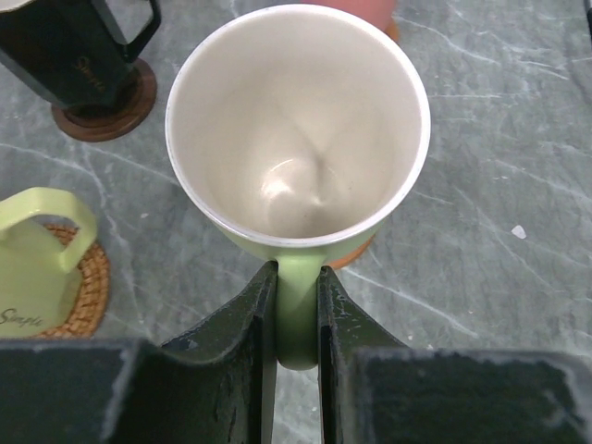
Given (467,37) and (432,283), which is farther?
(467,37)

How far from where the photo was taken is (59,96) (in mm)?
292

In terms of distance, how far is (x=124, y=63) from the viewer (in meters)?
0.304

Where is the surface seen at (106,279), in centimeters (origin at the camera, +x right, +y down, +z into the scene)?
(-13.2, 4.1, 28.5)

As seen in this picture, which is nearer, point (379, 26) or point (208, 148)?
point (208, 148)

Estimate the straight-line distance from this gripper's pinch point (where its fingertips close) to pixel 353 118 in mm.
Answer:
64

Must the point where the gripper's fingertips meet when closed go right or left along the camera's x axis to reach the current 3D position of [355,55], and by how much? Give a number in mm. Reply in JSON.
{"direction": "right", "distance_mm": 19}

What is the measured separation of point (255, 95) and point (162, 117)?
0.685ft

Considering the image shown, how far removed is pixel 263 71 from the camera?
0.487 ft

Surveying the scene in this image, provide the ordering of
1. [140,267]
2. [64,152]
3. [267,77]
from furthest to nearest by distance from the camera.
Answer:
[64,152], [140,267], [267,77]

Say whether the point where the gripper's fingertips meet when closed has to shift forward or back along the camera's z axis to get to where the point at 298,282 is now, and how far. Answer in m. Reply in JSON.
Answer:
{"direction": "back", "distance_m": 0.020}

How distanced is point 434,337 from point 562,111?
0.685 feet

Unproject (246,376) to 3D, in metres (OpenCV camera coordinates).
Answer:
(-0.009, 0.027, 0.071)

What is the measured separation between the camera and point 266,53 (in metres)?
0.143

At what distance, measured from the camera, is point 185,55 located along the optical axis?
36.0 centimetres

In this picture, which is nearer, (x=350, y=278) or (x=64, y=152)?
(x=350, y=278)

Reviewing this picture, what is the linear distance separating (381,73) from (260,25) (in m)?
0.044

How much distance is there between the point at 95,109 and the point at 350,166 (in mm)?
244

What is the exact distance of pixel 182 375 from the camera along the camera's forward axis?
43 mm

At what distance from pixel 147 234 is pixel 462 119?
0.846ft

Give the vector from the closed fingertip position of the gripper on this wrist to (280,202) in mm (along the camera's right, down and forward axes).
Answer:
(-9, -28, 37)

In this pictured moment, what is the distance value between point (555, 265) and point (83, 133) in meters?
0.369

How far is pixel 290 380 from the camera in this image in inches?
9.97

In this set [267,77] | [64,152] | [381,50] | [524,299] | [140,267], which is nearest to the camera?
[381,50]

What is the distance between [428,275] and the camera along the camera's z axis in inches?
10.56

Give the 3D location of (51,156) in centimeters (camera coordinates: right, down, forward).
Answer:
(-19.9, -5.3, 33.4)

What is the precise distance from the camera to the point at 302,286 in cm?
12.9
